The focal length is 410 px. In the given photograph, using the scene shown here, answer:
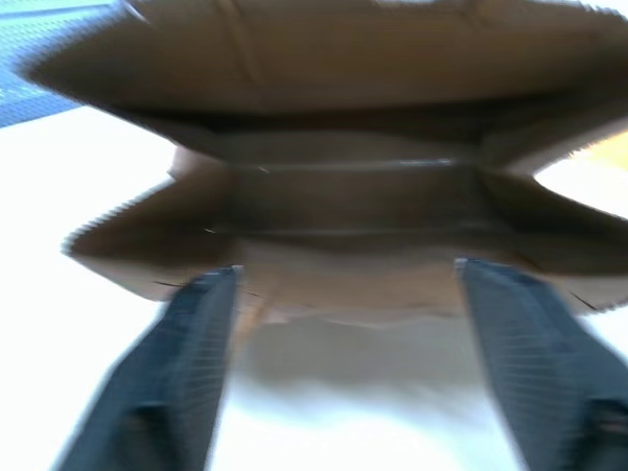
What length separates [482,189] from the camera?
7.68 inches

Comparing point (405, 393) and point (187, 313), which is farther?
point (405, 393)

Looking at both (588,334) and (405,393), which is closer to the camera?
(588,334)

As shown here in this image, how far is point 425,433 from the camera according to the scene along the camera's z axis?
0.540 ft

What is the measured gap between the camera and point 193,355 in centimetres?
6.8

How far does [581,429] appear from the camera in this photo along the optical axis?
2.38 inches

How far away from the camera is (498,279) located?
8.4cm

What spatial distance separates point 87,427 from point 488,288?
0.077 metres

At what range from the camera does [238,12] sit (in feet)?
0.279

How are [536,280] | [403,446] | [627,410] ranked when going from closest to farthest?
[627,410]
[536,280]
[403,446]

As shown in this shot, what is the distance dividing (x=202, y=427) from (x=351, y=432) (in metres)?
0.114

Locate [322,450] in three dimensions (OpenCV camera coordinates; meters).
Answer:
(0.003, 0.087, 0.166)

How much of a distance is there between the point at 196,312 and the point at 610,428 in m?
0.067

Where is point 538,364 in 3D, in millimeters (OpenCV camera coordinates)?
(37, 21, 68)

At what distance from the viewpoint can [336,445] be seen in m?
0.167

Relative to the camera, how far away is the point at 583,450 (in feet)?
0.199

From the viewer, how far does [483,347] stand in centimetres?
8.9

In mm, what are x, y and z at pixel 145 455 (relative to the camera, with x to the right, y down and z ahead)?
(-25, 33, 60)

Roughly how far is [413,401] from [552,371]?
0.120m

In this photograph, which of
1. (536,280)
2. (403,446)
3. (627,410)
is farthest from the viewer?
(403,446)

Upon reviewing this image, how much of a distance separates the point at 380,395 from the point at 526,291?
11.8cm

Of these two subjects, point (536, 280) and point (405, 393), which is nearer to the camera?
point (536, 280)

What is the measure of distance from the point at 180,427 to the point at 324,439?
12.1cm
